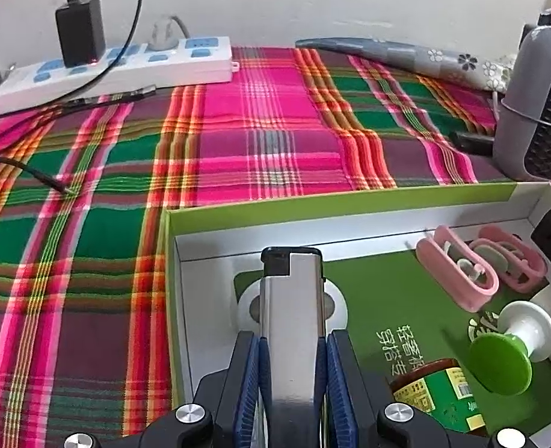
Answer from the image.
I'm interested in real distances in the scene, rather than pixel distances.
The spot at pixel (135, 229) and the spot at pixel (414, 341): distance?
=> Roughly 0.155m.
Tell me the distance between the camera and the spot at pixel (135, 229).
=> Roughly 0.194m.
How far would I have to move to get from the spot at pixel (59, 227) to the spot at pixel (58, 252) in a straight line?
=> Roughly 0.019m.
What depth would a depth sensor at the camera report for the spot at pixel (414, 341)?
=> Roughly 0.155m.
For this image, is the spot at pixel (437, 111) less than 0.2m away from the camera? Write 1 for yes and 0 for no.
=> 0
